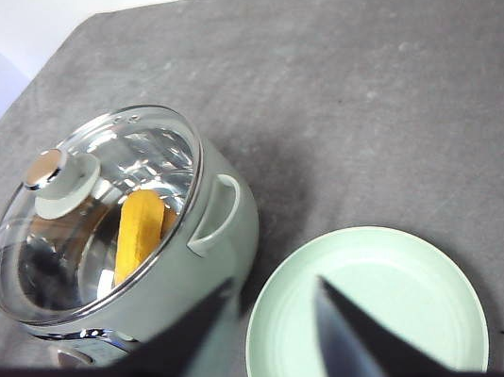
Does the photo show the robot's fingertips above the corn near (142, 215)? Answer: no
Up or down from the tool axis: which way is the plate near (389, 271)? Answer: down
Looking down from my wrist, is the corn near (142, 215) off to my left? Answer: yes
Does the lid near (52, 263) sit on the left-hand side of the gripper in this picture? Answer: yes
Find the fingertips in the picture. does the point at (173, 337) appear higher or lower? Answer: lower
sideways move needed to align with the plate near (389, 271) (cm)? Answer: right by 10.3 centimetres
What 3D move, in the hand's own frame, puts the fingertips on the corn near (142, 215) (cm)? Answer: left by 14.1 centimetres, down by 10.0 centimetres and forward by 29.8 centimetres
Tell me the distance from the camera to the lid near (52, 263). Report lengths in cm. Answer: 44.7 centimetres
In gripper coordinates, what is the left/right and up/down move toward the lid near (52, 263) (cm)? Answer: left by 23.4 centimetres and down by 14.6 centimetres
